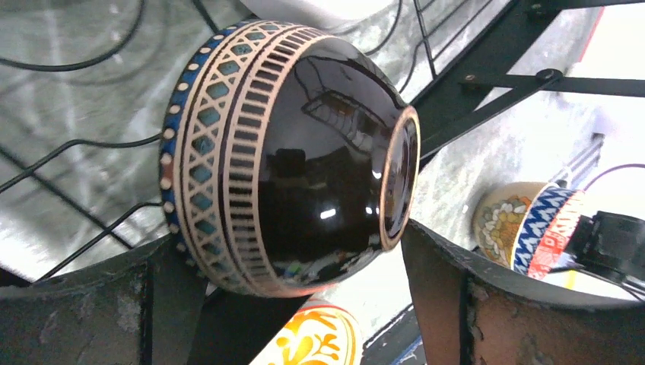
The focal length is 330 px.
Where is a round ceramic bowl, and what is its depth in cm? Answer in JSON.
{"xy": [504, 204], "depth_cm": 35.6}
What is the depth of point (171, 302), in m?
0.103
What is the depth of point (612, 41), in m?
0.575
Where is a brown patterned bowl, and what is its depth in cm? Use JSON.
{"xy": [290, 151], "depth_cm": 9.0}
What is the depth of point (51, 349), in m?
0.059
